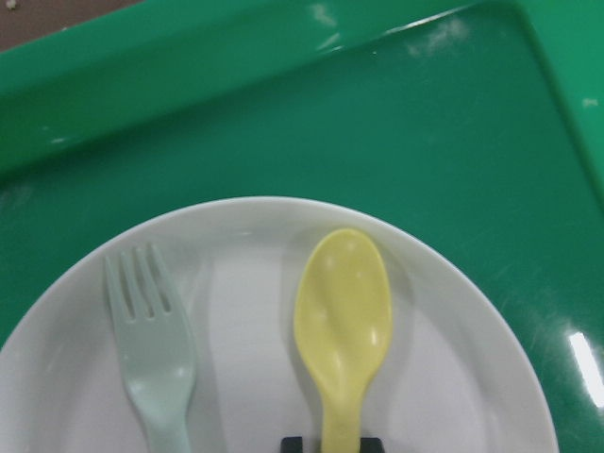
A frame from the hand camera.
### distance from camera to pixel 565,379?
Around 16.0 centimeters.

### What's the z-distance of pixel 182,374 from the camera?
Around 15.4 centimeters.

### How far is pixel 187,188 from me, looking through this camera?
Around 16.3 centimeters.

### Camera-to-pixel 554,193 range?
Around 16.5 centimeters.

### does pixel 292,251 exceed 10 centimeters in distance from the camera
Yes.

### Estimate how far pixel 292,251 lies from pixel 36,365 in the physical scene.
Around 9.5 centimeters.

